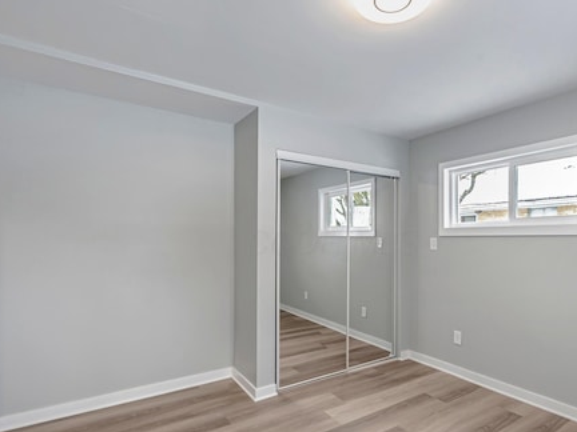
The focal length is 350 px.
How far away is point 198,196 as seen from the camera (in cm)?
318

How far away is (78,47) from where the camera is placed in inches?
88.1

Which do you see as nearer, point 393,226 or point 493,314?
point 493,314

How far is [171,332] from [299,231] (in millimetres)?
1379

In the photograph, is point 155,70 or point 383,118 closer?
point 155,70

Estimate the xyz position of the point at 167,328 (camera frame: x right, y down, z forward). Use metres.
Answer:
(-0.99, 0.96, 2.99)

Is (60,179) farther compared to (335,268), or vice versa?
(335,268)

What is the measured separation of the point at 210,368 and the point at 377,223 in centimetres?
210

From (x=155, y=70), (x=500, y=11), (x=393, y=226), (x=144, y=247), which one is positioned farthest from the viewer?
(x=393, y=226)

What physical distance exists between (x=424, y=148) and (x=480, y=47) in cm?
167

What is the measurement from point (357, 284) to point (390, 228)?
702mm

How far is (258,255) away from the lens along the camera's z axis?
2856 millimetres

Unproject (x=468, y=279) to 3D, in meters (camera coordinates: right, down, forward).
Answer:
(1.66, 0.59, 2.97)

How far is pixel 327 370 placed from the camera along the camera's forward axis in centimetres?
317

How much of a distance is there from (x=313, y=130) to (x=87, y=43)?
1654 millimetres

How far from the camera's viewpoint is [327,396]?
2.73 m

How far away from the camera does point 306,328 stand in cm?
317

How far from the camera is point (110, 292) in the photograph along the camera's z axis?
2823 millimetres

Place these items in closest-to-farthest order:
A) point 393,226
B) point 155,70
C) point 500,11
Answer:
1. point 500,11
2. point 155,70
3. point 393,226

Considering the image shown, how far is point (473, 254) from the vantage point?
294 centimetres

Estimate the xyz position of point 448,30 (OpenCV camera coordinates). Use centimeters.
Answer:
(84, -97, 180)

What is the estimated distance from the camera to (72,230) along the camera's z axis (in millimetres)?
2741

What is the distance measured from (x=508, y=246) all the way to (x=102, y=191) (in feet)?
10.7
